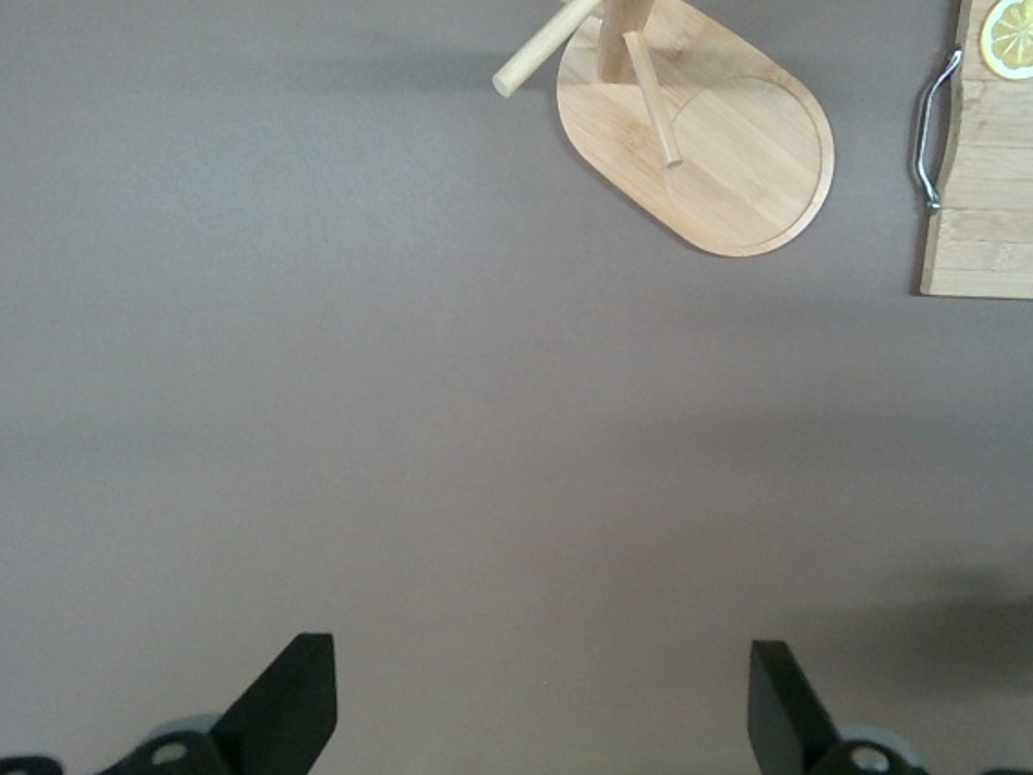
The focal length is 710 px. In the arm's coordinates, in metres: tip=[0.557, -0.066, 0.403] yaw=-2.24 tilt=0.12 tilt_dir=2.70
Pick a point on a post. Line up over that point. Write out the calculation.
Post: at (628, 11)
Spot straight below the gripper: (561, 387)
Gap right in the image ≈ 0.041 m
Gap up in the image ≈ 0.219 m
Image right, in the arm's axes = (cos(yaw), sin(yaw)) = (cos(-2.24), sin(-2.24)) = (-0.620, -0.784)
Image up, in the arm's axes = (-sin(yaw), cos(yaw)) = (0.784, -0.620)
Move = gap right × image right + gap up × image up = 0.041 × (-0.620, -0.784) + 0.219 × (0.784, -0.620) = (0.146, -0.168) m
Target = tip + move = (0.557, -0.066) + (0.146, -0.168) = (0.703, -0.234) m
Distance to move = √(0.146² + (-0.168)²) = 0.223 m
Lined up before moving (within 0.02 m)? 0.223 ≥ 0.02, so no
